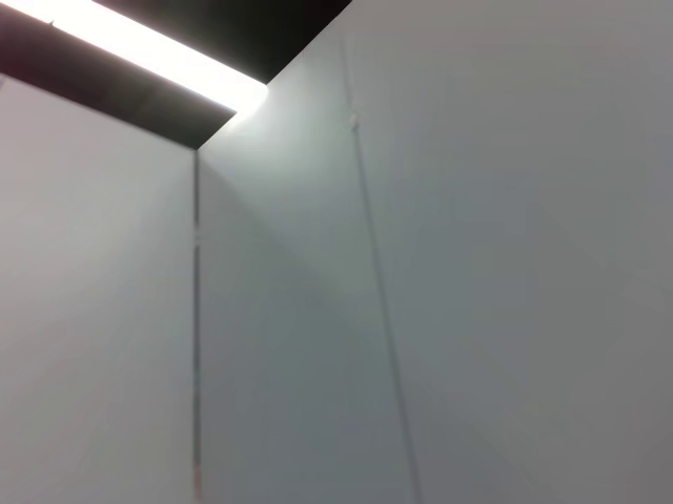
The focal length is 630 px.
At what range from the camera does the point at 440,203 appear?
63.0cm

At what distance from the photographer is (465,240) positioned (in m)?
0.597

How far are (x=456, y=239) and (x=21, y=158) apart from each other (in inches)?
25.62

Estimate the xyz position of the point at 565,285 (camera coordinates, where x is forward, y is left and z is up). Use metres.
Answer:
(0.511, -0.177, -0.025)

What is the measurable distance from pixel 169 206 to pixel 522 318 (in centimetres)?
68.5

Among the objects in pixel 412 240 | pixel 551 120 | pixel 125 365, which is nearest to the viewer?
pixel 551 120

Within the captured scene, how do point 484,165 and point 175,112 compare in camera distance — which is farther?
point 175,112

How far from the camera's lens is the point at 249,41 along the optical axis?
249.2 centimetres

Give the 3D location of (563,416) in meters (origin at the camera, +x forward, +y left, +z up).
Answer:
(0.510, -0.174, -0.129)

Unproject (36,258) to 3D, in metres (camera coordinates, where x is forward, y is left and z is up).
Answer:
(0.863, 0.413, -0.007)

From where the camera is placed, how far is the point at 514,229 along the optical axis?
1.826ft

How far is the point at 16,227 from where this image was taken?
86.2 centimetres

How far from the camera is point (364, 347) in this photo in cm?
69.2

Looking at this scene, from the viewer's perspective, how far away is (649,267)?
0.462 metres

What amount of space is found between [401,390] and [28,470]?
456mm

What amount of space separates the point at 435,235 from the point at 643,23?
0.819ft

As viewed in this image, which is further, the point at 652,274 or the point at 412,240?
the point at 412,240

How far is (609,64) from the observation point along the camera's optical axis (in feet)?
1.692

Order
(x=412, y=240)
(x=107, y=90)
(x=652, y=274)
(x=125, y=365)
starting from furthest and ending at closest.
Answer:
(x=107, y=90)
(x=125, y=365)
(x=412, y=240)
(x=652, y=274)

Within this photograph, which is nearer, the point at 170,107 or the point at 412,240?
the point at 412,240

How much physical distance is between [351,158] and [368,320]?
0.651ft

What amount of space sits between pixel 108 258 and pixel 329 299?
38.3 centimetres

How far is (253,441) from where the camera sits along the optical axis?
2.680ft
